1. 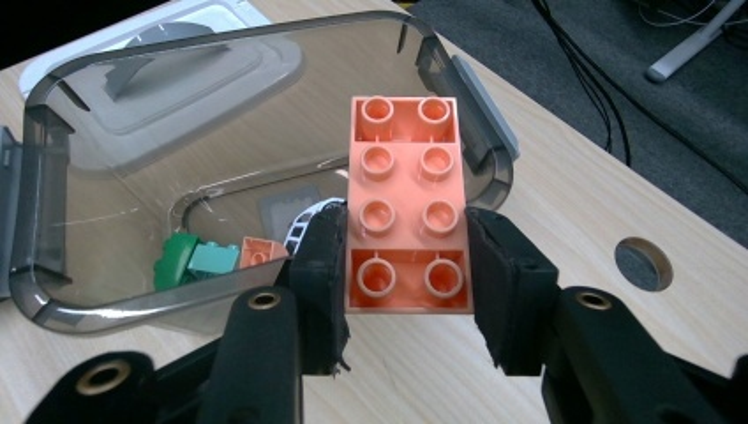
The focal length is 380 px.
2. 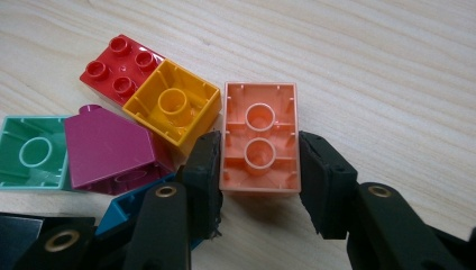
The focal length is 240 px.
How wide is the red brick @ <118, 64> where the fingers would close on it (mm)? Around 30 millimeters, I'd say.
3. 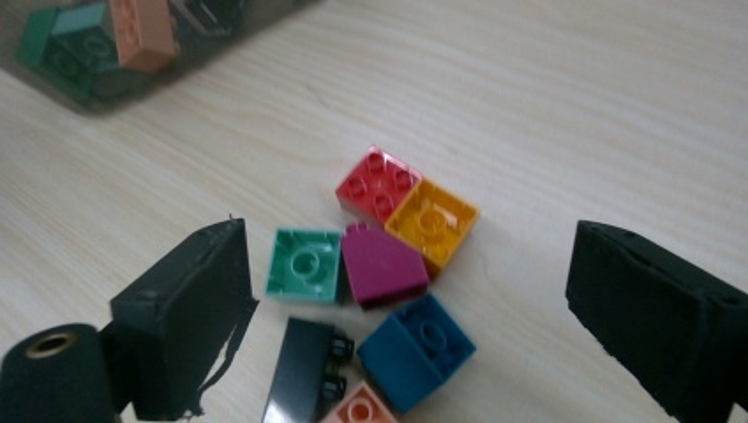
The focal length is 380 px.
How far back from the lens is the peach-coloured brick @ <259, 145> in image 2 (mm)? I'd say 89 millimeters.
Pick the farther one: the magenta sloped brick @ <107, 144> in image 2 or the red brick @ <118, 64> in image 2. The red brick sits farther back.
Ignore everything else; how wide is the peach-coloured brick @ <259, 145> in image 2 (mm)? Something like 28 millimeters.
